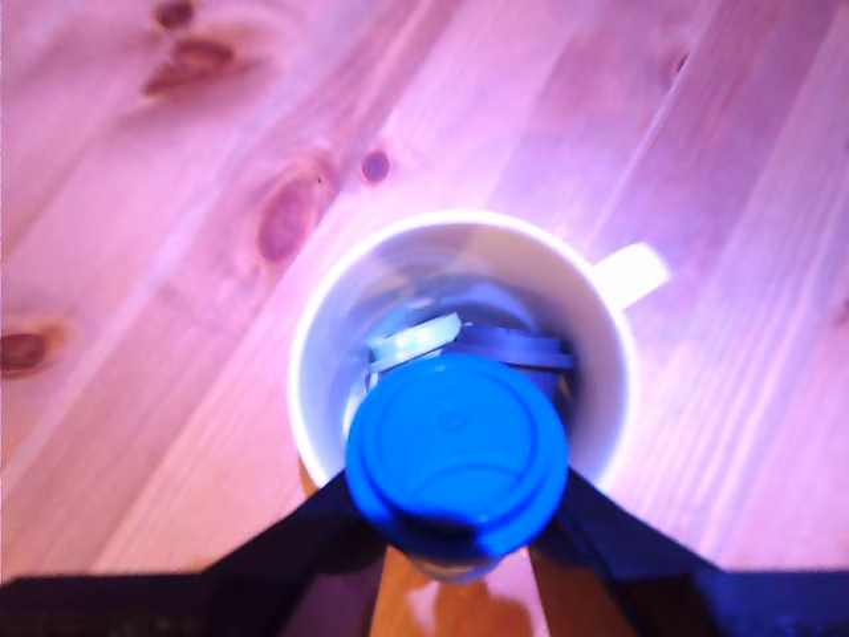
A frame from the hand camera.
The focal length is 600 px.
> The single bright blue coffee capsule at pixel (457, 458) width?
It's about 3.1 centimeters across.
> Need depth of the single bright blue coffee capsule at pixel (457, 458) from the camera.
It's roughly 8.1 centimeters from the lens.
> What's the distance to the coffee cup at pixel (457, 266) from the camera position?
Estimated at 17.7 centimeters.
